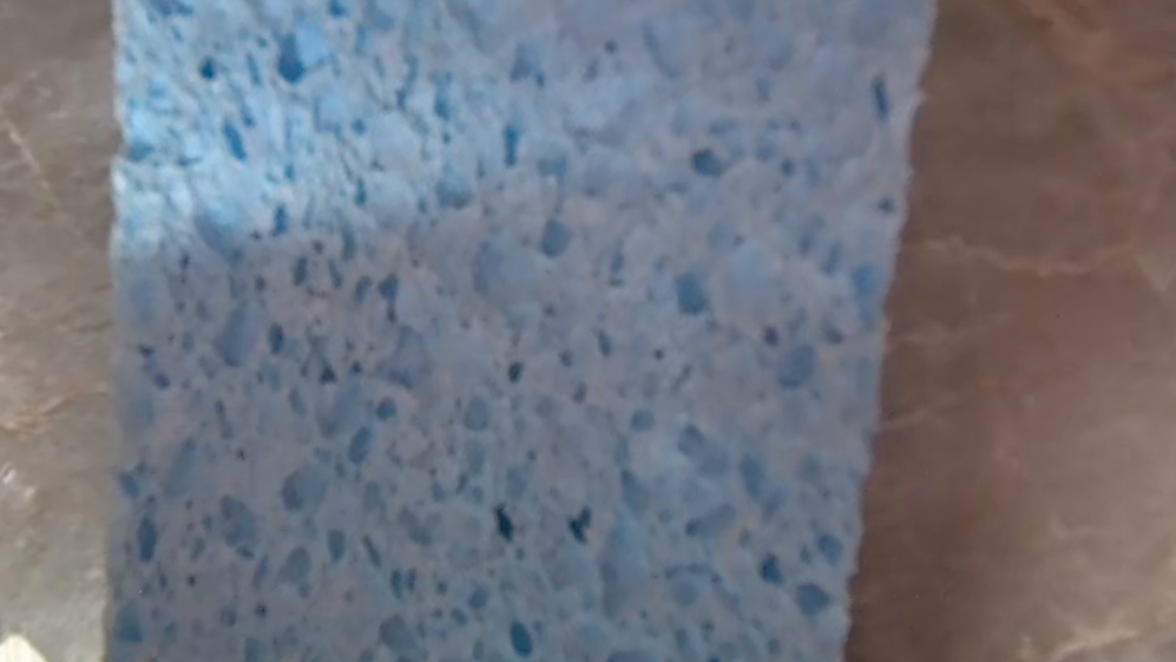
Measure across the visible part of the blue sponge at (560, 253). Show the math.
True size ≈ 7.4 cm
Edge pixels: (114, 229), (891, 272)
Size in the image = √((891 − 114)² + (272 − 229)²) = 778 px
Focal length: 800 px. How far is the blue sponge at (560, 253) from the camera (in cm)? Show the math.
Depth = focal length × true size / size in the image = 800 × 7.4 / 778 = 7.6 cm
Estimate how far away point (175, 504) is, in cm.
8.0
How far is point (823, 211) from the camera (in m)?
0.075
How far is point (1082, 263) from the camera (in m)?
0.089
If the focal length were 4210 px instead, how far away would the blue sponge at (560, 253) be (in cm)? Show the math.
Depth = focal length × true size / size in the image = 4210 × 7.4 / 778 = 40.0 cm
